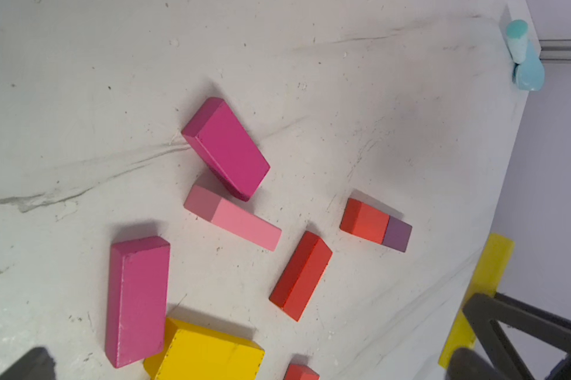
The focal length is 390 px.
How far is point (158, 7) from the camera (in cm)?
20.7
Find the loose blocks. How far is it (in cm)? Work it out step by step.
Pixel: (137, 299)
Opposite edges: (134, 361), (140, 238)
Span in the image = sqrt((140 - 134)^2 + (361 - 238)^2) = 123 px
True span: about 6.3 cm
Depth = focal length * true span / span in the image = 390 * 6.3 / 123 = 20.0 cm
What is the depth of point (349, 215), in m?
0.35
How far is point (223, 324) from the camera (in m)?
0.28
